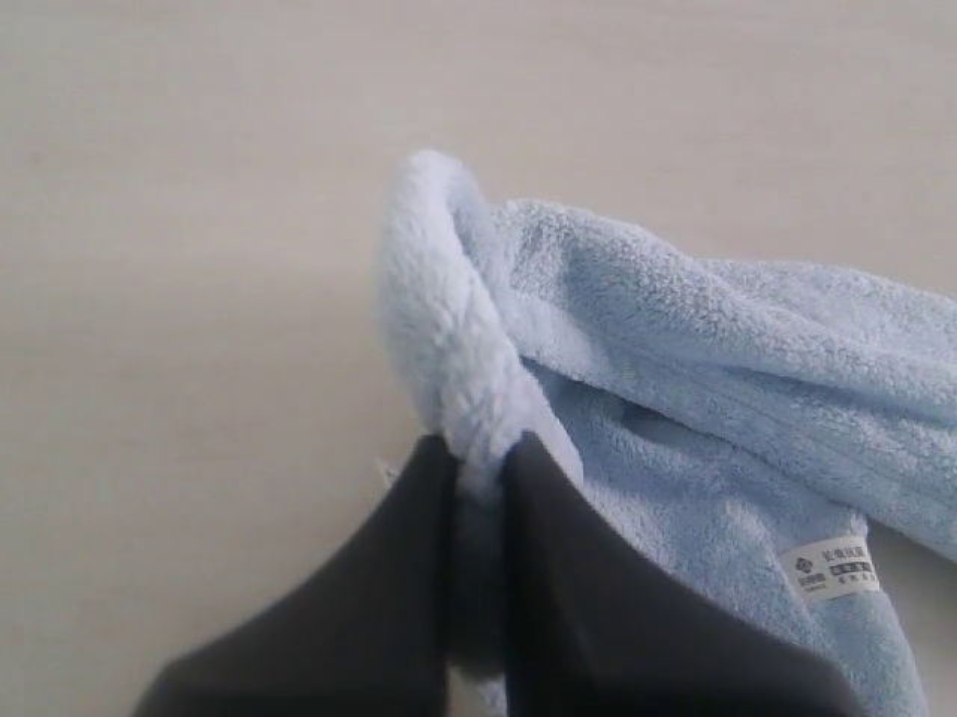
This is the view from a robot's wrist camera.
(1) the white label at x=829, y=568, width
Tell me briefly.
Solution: 2.0 cm, roughly.
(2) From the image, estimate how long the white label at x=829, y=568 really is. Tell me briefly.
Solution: About 3.1 cm.
